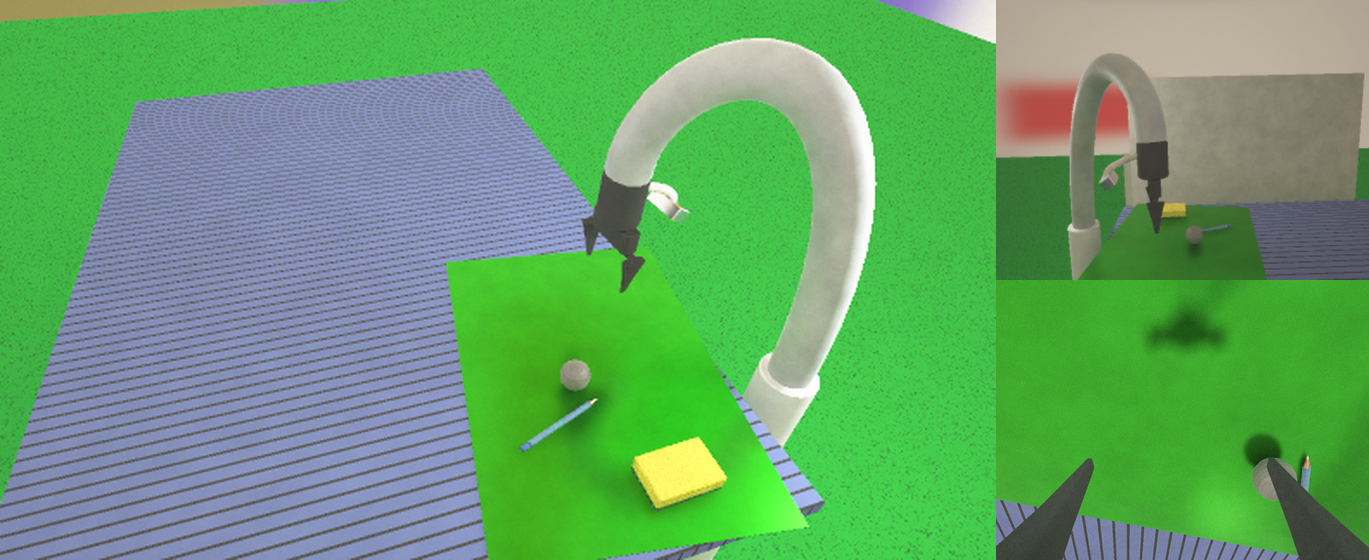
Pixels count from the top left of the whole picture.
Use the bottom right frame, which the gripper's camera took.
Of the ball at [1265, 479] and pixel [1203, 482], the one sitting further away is pixel [1203, 482].
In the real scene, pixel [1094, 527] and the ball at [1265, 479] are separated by 10 in, point to point.
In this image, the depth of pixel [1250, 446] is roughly 10 in.
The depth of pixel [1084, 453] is 11 in.
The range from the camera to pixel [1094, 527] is 14 in.
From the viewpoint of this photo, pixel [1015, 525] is 14 in away.
